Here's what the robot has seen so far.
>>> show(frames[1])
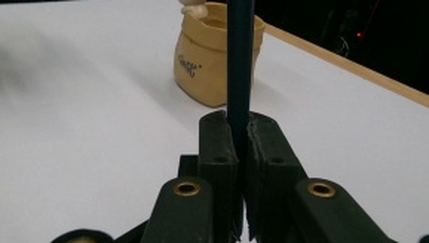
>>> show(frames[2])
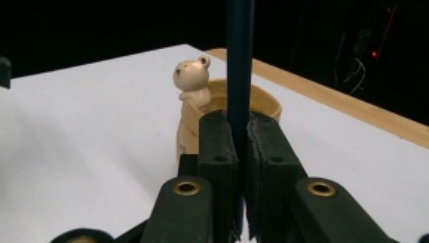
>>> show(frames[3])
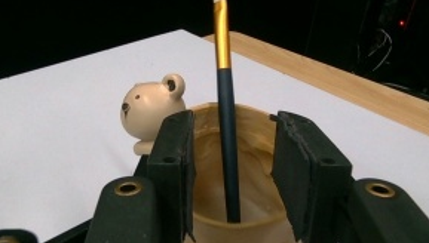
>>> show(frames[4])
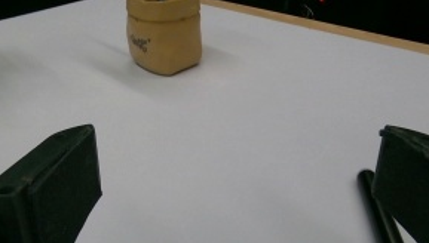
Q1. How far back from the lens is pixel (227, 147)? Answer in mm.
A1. Roughly 242 millimetres.

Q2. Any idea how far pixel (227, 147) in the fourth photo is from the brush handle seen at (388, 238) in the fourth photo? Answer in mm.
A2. Roughly 118 millimetres.

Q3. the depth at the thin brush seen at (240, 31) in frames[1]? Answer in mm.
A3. Roughly 85 millimetres.

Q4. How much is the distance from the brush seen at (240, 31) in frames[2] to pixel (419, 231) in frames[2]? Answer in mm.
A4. Roughly 241 millimetres.

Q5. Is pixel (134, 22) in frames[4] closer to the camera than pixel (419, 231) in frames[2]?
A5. Nope.

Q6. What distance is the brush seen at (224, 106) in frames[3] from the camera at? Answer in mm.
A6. Roughly 109 millimetres.

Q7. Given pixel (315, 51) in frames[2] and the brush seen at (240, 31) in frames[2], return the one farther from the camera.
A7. Pixel (315, 51) in frames[2].

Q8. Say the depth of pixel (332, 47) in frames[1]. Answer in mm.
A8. Roughly 1914 millimetres.

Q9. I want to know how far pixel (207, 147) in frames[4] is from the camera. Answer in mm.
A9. Roughly 242 millimetres.

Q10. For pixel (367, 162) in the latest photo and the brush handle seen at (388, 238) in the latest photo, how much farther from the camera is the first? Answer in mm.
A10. Roughly 63 millimetres.

